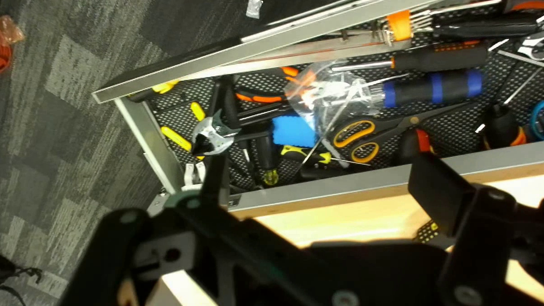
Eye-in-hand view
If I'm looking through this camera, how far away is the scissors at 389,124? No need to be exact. 51 cm.
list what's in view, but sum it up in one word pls Tools
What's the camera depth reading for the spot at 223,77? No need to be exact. 50 cm.
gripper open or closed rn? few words Looks open
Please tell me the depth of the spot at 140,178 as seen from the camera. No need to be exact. 188 cm.
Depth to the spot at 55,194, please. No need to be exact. 207 cm.
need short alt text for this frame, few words Robot gripper above an open tool drawer
